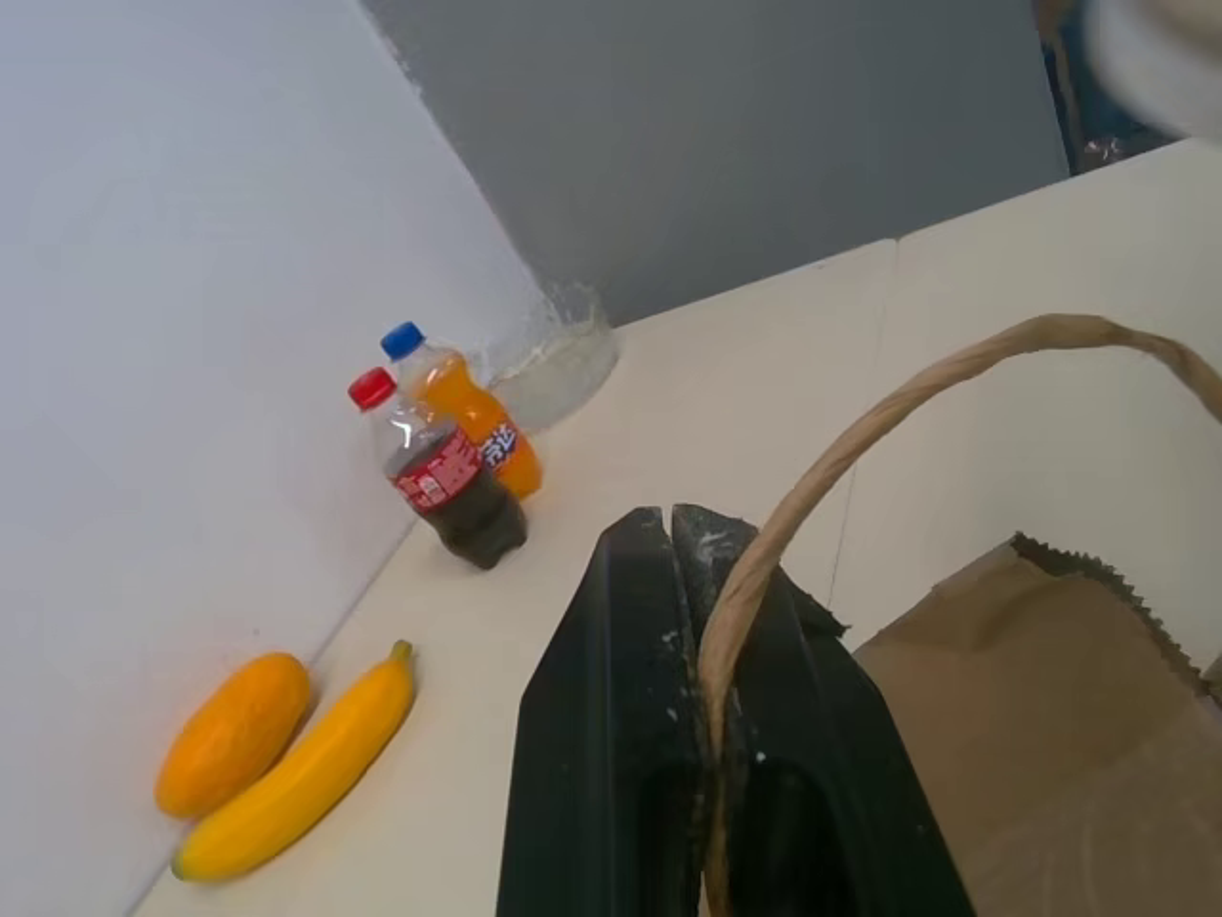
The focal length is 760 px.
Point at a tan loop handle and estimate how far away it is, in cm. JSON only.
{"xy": [739, 600], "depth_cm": 6.6}
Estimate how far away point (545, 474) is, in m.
0.603
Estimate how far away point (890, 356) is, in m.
0.474
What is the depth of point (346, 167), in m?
0.674
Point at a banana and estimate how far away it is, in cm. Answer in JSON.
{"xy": [319, 768], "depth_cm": 41.9}
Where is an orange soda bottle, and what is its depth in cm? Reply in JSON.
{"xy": [434, 373], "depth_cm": 53.4}
